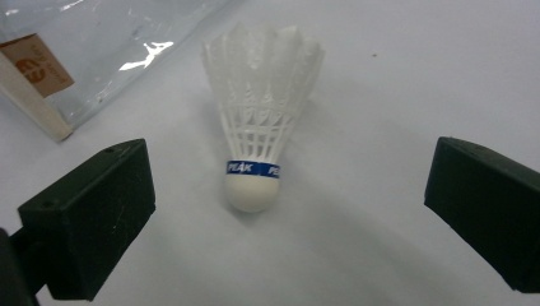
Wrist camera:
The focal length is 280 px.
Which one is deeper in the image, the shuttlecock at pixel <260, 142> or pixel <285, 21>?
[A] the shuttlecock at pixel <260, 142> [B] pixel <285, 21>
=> B
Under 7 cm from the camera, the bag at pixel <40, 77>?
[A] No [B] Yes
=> A
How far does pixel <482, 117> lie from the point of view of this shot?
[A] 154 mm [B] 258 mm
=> A
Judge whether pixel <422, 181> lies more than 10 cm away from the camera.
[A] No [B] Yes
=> B
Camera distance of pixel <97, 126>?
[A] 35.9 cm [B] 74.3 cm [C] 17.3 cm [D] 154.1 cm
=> C
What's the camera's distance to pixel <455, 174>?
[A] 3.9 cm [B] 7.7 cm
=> B
